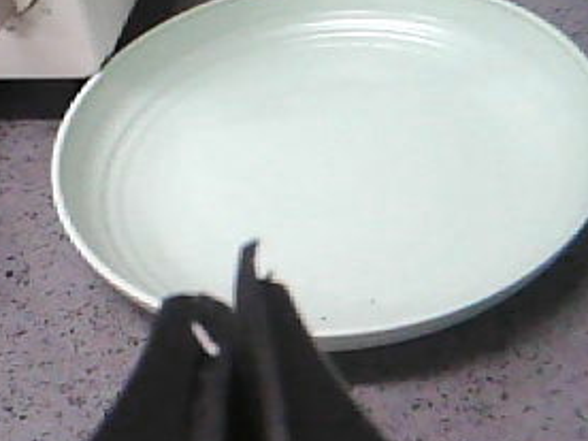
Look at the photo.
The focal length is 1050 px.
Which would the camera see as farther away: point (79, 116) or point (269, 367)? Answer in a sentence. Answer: Point (79, 116) is the more distant one.
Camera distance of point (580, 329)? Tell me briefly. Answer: Roughly 0.332 m from the viewpoint.
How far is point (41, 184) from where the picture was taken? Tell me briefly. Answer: 0.407 m, roughly.
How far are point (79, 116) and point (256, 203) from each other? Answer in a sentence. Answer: That's roughly 0.076 m.
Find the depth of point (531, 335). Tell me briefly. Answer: Approximately 0.332 m.
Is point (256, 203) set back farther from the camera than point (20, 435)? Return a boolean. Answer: True
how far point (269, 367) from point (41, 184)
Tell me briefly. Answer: 0.327 m
